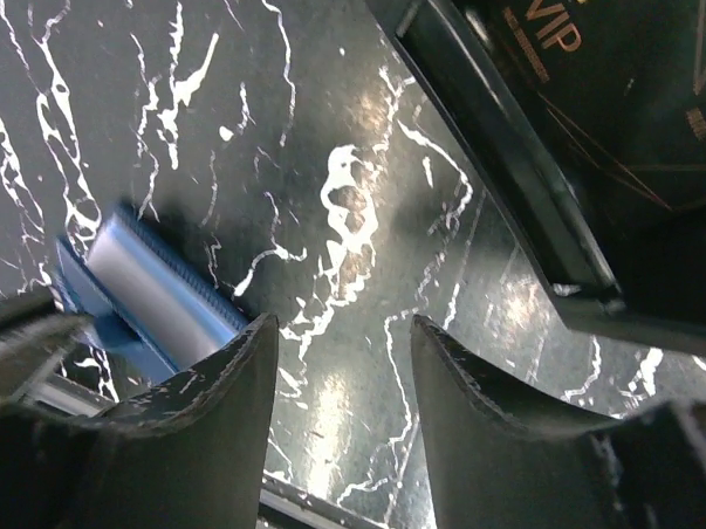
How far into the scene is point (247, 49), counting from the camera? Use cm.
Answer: 18.3
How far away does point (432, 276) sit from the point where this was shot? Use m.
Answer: 0.189
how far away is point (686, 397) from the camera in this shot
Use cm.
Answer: 16.9
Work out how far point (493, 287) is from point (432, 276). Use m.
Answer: 0.024
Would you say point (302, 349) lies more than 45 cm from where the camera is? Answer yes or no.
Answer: no
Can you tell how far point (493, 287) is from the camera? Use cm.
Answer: 18.2
